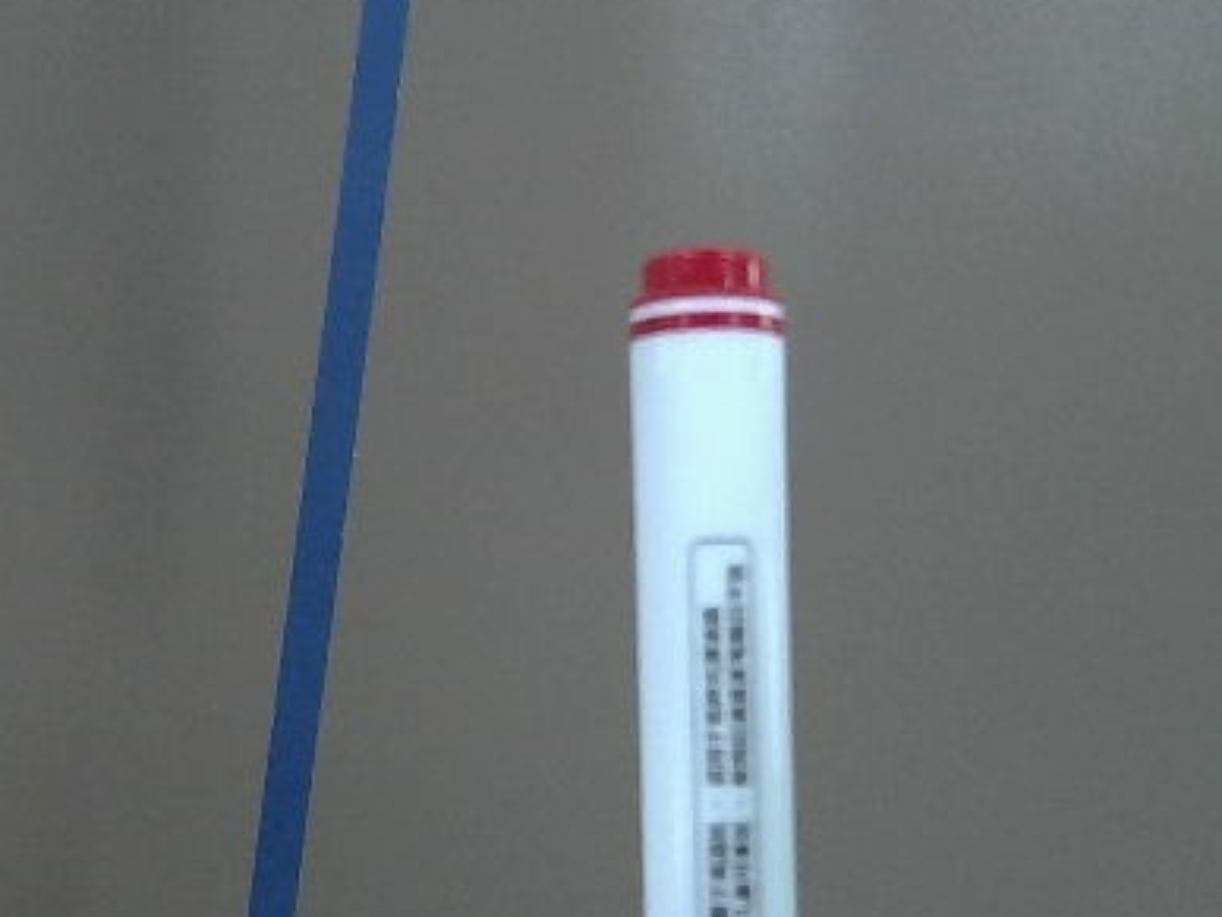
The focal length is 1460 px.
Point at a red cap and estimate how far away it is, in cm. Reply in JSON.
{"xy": [694, 288], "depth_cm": 13.7}
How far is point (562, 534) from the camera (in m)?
0.325
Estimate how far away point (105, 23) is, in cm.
31.8
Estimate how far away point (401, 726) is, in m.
0.321
